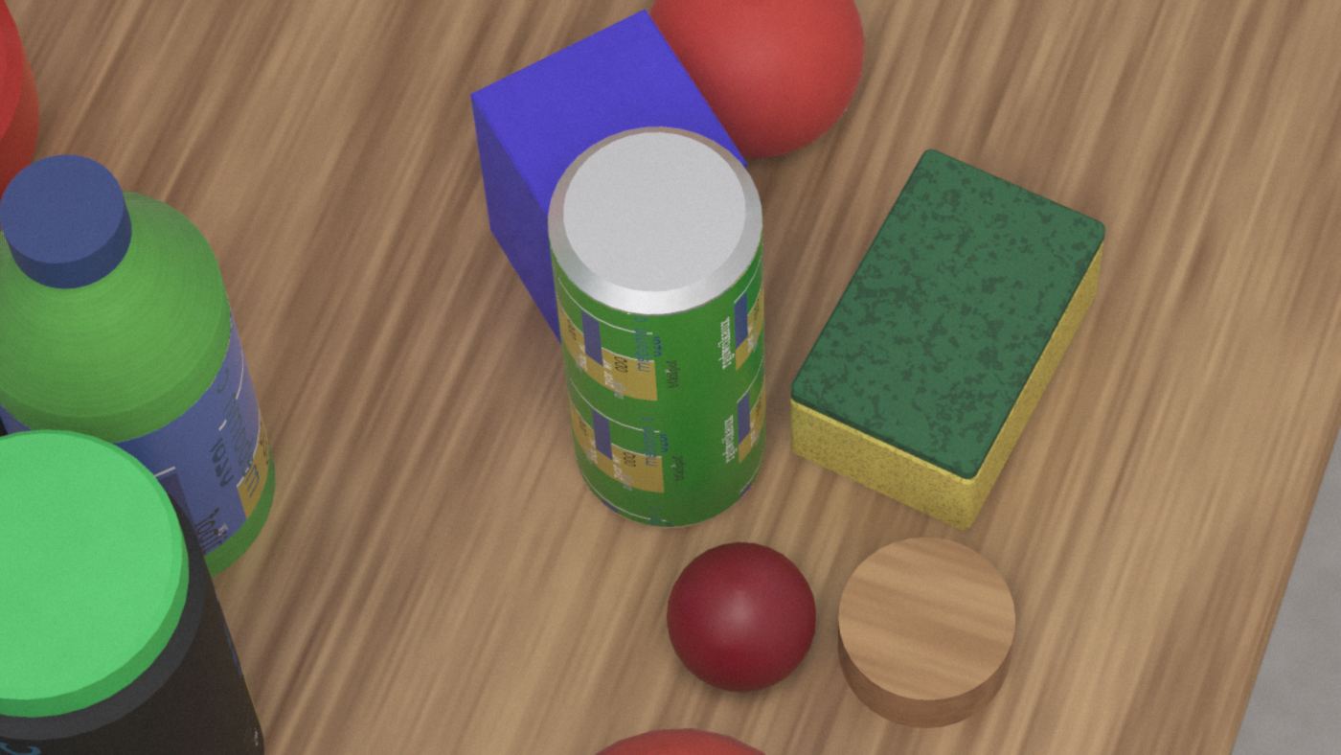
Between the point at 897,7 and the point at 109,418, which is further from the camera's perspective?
the point at 897,7

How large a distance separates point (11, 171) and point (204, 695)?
0.729 ft

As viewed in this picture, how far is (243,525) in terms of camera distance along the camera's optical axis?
1041mm

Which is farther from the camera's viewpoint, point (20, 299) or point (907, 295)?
point (907, 295)

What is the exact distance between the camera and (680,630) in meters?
1.007

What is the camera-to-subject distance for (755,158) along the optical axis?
1.085 meters

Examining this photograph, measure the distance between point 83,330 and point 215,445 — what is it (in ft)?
0.226

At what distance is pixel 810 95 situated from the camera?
3.490 feet

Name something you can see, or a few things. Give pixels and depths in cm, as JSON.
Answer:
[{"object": "cylinder", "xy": [925, 632], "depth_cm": 101.4}, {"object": "bottle", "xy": [130, 344], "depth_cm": 94.3}]

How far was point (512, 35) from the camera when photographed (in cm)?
112.5

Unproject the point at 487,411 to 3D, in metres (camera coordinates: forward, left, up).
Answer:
(1.070, 0.051, -0.009)

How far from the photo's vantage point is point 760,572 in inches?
39.49

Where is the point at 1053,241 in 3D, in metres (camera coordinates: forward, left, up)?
(1.044, -0.104, 0.037)

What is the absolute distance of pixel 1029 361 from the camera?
102.8cm

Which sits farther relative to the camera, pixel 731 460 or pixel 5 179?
pixel 5 179

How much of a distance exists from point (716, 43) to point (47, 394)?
8.74 inches

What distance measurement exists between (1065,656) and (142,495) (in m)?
0.267

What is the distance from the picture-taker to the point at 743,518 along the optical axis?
41.44 inches
